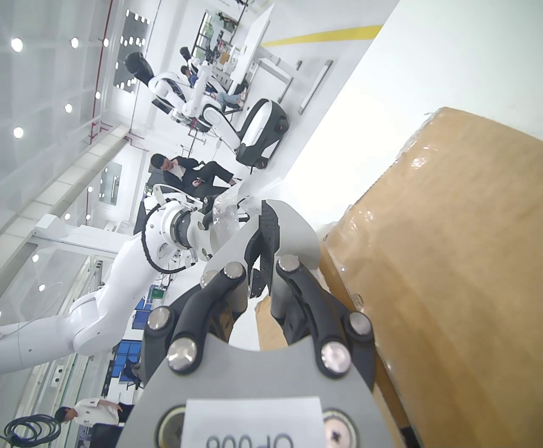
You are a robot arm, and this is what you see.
Which has the larger depth value, pixel x=365, y=74 or the box at pixel x=445, y=254? pixel x=365, y=74
Of pixel x=57, y=175 and pixel x=446, y=228, which is a longer way from the camera? pixel x=57, y=175
At what distance from the camera does pixel x=470, y=209 appear (metres)? Number only. 0.08
Pick the farther one: pixel x=118, y=93 or pixel x=67, y=376. pixel x=118, y=93
How far is pixel x=90, y=270 from me, looking through this camera (metres)? Number only. 5.35
Say how far the box at pixel x=445, y=254 is from pixel x=118, y=93. (in metres) Number only. 8.22
How far is pixel x=446, y=228 located from pixel x=67, y=376 (metres)? Number only. 7.34
